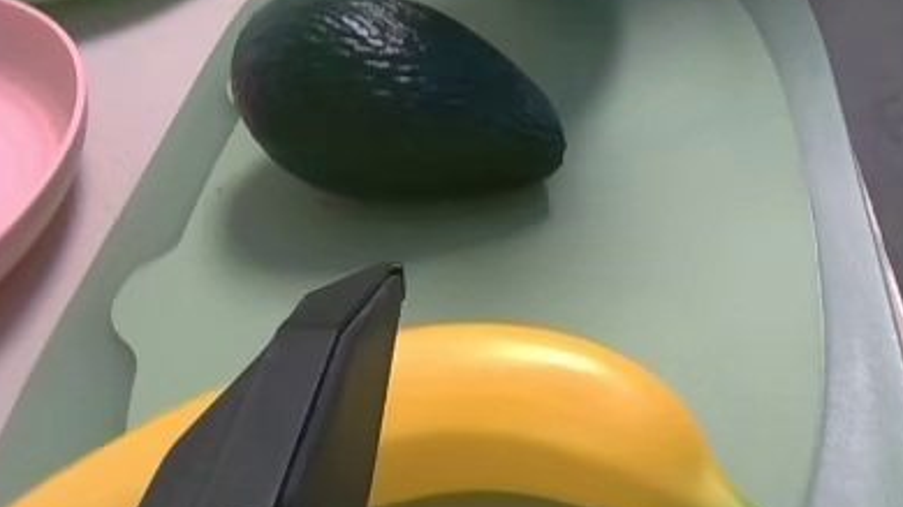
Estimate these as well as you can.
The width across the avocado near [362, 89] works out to 0.056 meters.
